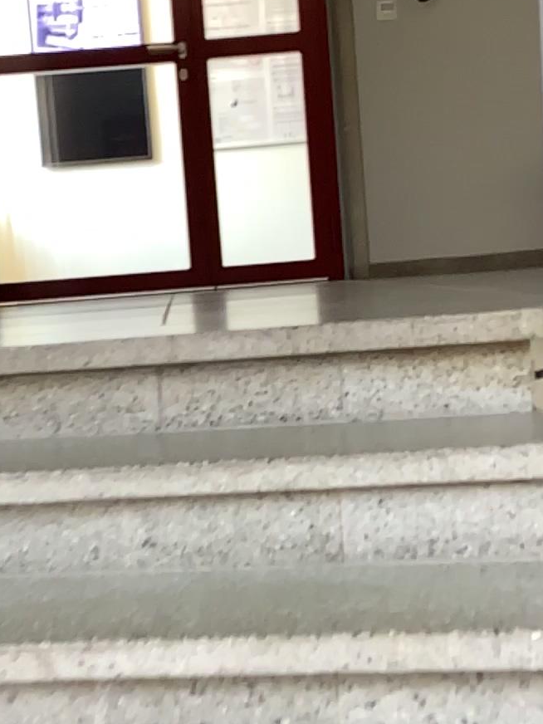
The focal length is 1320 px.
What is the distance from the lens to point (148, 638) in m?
1.70

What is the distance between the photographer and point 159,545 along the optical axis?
1883 mm

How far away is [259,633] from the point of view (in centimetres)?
168

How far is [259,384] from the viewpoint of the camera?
2.21 meters

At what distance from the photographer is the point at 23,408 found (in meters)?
2.24

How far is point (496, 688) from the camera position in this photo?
64.1 inches

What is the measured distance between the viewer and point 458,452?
6.18ft

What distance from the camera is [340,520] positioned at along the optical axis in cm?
191

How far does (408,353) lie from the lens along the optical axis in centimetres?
220
